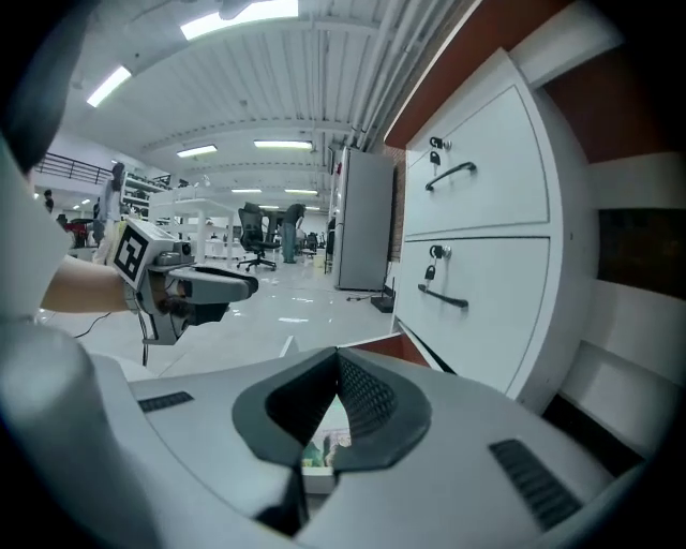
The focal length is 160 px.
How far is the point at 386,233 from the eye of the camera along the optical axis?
1.647 metres

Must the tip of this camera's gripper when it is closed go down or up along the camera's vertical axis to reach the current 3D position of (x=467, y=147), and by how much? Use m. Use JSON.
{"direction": "up", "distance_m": 0.231}

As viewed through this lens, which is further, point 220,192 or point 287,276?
point 220,192

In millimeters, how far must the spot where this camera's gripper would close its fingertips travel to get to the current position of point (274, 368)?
41

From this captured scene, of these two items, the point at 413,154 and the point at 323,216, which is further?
the point at 323,216

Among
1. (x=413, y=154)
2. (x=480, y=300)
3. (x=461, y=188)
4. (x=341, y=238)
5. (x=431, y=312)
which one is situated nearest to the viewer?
(x=480, y=300)

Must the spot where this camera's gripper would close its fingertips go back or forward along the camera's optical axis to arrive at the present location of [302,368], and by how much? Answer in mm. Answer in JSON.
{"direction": "back", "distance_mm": 27}

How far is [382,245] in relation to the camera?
1.662m

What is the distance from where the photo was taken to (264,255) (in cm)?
265.0

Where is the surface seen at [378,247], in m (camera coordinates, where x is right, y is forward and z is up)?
(0.430, 1.661, 0.230)

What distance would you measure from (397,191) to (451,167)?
5.332ft

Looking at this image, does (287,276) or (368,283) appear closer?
(368,283)

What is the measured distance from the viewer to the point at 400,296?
0.379 metres

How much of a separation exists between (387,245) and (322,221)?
122.39 inches

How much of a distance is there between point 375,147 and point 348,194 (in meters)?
1.691

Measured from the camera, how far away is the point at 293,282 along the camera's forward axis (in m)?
1.849

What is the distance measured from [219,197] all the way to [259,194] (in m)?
1.514

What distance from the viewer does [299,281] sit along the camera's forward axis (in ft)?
6.365

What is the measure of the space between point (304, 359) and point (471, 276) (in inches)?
8.62

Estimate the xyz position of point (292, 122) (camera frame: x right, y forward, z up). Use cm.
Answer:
(-88.3, 241.5, 281.6)

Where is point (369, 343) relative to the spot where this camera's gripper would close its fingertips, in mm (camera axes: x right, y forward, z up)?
(87, 282, -139)

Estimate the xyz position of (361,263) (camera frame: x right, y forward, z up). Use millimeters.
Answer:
(247, 1667, 60)

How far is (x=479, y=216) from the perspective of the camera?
162mm

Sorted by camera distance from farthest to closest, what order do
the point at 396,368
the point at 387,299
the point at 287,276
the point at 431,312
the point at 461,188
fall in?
the point at 287,276
the point at 387,299
the point at 431,312
the point at 461,188
the point at 396,368

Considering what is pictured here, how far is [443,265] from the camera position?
235mm

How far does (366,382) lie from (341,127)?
3690 millimetres

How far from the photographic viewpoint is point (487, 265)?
0.153 meters
